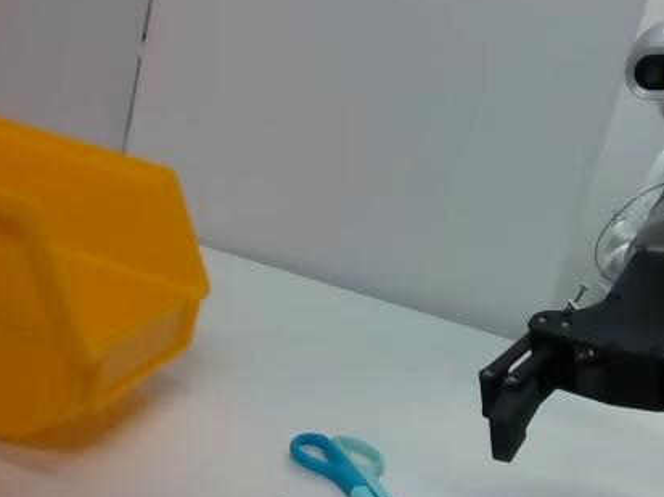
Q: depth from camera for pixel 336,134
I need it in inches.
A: 33.0 inches
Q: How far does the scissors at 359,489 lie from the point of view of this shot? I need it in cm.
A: 47.8 centimetres
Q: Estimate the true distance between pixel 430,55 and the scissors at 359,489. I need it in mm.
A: 436 millimetres
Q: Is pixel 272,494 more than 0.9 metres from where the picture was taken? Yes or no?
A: no
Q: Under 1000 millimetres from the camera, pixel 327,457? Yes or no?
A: yes
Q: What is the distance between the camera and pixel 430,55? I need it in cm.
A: 80.8 centimetres
